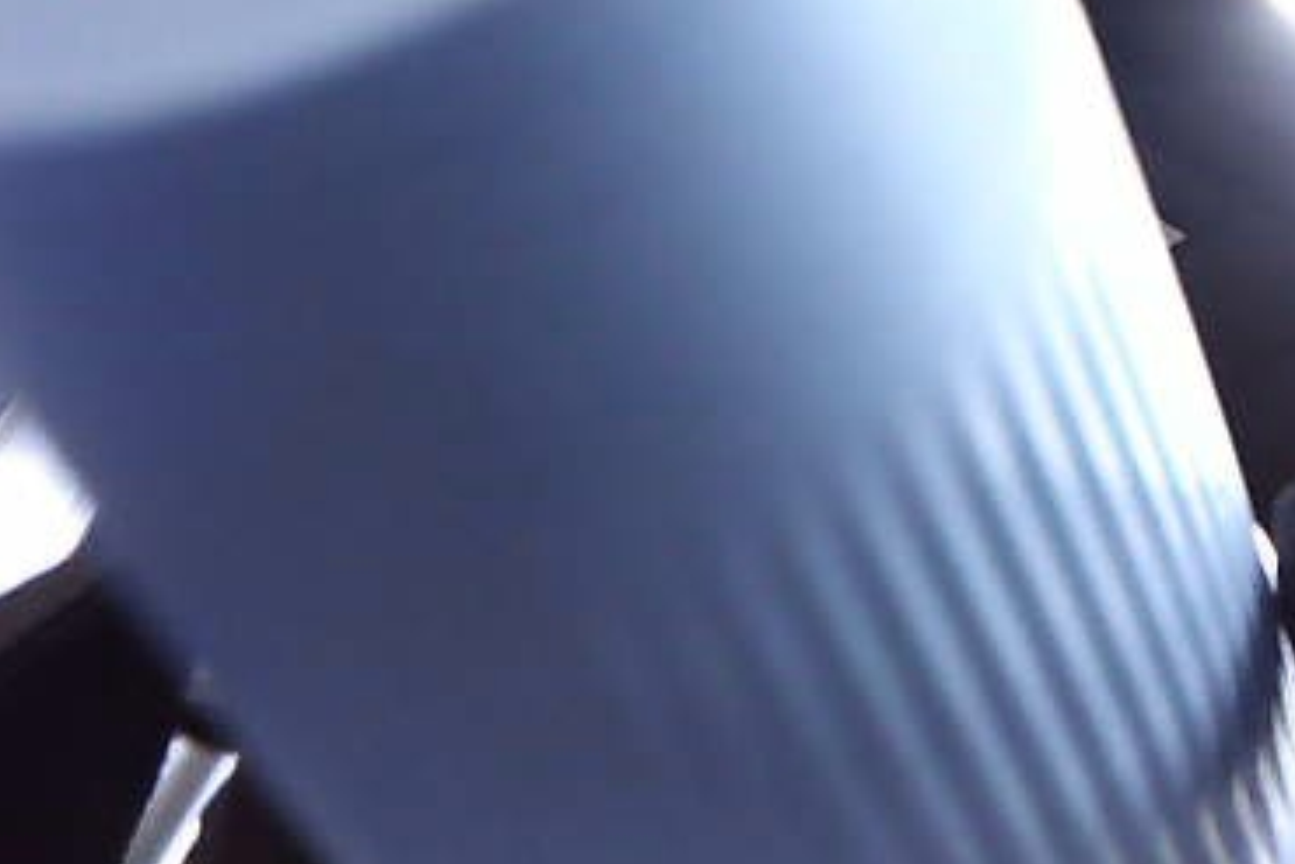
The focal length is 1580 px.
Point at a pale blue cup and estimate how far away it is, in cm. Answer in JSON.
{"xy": [582, 292], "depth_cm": 7.4}
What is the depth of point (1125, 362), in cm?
9.5
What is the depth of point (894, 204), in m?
0.080
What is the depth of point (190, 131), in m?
0.068
